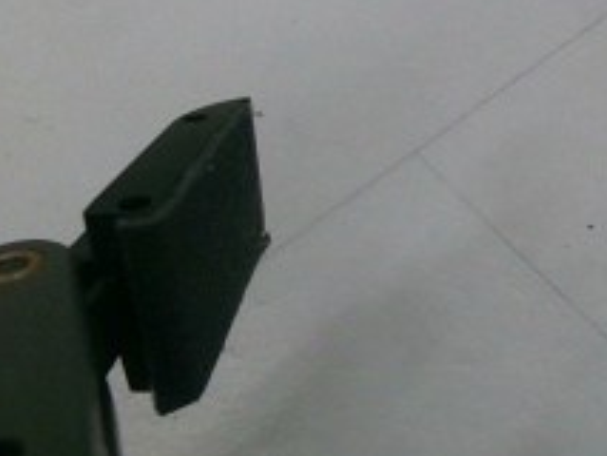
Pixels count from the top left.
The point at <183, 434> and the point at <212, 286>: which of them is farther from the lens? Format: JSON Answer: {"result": "point at <183, 434>"}
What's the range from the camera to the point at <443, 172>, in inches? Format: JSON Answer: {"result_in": 6.2}
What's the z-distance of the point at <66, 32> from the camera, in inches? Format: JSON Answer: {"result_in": 7.7}
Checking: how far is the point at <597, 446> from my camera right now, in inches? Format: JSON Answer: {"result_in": 4.8}
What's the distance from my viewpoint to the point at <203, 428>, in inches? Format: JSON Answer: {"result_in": 5.4}
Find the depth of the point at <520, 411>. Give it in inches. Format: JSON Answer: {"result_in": 5.0}
